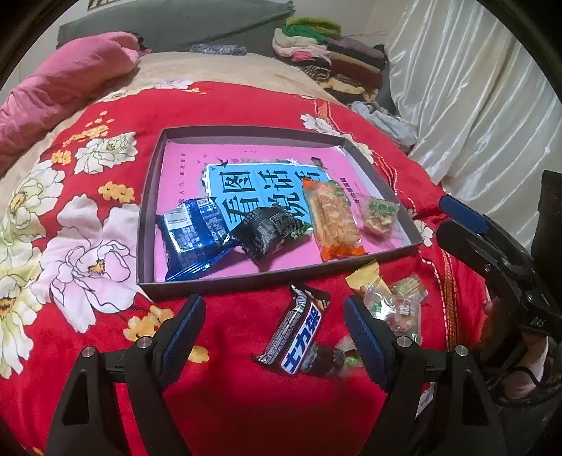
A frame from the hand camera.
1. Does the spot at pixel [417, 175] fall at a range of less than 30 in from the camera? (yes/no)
Yes
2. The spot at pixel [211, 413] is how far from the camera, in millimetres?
109 mm
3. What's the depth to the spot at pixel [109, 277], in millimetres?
147 mm
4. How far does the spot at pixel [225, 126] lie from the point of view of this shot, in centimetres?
27.1 cm
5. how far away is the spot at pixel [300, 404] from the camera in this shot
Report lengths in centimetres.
12.9 cm
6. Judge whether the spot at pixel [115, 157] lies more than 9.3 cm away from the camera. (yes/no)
Yes
